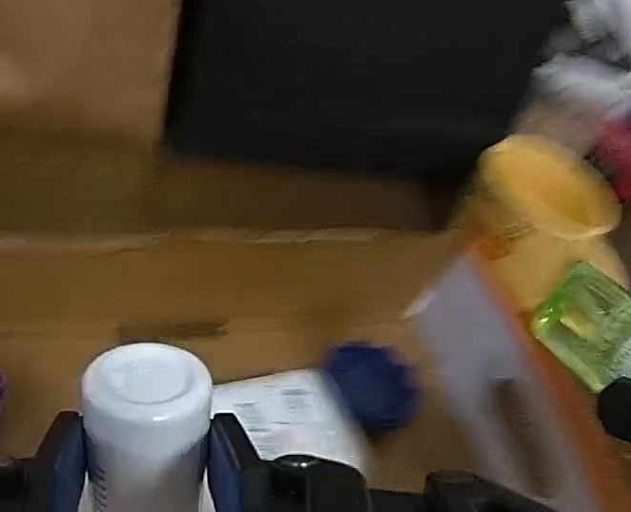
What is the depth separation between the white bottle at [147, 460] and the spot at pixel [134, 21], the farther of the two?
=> 0.306 m
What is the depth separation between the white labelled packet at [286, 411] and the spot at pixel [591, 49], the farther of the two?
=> 0.216 m
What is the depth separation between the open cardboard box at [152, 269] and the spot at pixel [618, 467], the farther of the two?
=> 0.069 m
